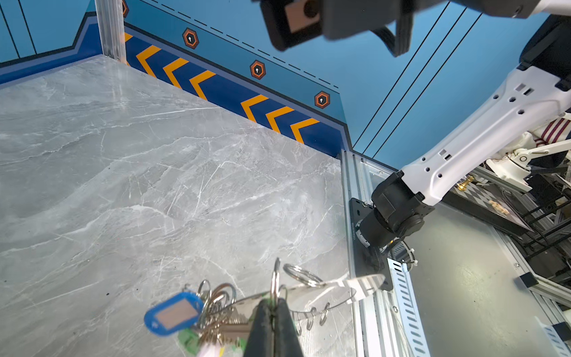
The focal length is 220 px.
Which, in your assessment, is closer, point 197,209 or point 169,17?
point 197,209

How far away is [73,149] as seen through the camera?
358mm

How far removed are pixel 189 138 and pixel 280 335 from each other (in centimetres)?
48.2

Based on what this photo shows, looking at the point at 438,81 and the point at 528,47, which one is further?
the point at 438,81

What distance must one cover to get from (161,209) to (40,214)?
0.144 meters

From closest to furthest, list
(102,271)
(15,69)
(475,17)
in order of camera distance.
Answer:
1. (102,271)
2. (15,69)
3. (475,17)

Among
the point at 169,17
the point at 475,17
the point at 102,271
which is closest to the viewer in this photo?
the point at 102,271

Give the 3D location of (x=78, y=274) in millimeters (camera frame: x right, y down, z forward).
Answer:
(-245, 107, 251)

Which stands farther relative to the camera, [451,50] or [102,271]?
[451,50]

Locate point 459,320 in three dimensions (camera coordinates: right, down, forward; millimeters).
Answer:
(322, 249, 434)

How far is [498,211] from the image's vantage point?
0.749 m

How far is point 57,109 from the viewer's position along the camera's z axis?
15.78 inches

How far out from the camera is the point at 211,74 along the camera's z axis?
647 mm

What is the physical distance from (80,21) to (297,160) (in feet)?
2.042

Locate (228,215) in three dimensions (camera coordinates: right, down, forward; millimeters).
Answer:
(-102, 62, 389)

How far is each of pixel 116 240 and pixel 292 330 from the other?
1.055 feet

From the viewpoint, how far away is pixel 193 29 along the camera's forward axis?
58.9 centimetres

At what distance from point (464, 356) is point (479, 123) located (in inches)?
13.91

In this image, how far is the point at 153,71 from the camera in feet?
2.174

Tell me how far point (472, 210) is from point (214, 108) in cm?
82.6

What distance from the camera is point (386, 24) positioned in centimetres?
7.5

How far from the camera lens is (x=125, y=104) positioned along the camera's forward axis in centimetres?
48.2

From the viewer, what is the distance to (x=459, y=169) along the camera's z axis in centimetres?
34.3
